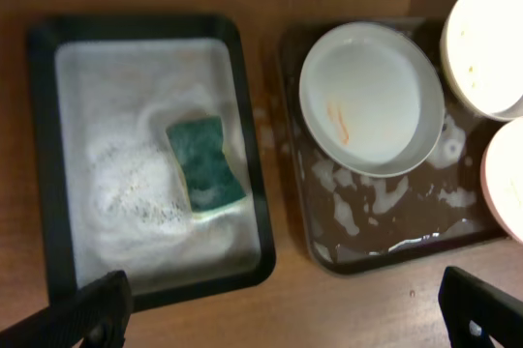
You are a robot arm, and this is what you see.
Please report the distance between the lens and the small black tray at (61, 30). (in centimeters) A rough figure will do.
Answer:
29 centimetres from the camera.
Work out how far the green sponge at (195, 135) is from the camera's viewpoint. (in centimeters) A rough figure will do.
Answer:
Looks like 30 centimetres.
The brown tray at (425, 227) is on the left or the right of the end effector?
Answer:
Right for the brown tray at (425, 227).
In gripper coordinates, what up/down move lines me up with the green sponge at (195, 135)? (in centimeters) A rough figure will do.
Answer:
For the arm to point straight at the green sponge at (195, 135), its up/down shift in the gripper frame is 3 centimetres down.
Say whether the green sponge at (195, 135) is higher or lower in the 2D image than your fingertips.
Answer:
The green sponge at (195, 135) is higher in the 2D image.
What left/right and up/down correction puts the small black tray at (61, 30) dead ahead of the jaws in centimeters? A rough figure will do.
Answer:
21 centimetres left and 7 centimetres up to line up with the small black tray at (61, 30).
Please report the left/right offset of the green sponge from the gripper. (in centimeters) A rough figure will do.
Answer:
About 9 centimetres left.
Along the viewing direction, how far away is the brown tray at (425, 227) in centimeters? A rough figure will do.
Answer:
About 38 centimetres from the camera.
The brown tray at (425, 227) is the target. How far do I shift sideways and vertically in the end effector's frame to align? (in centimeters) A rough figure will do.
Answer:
The sideways and vertical offset from the gripper's axis to the brown tray at (425, 227) is 17 centimetres right and 15 centimetres down.
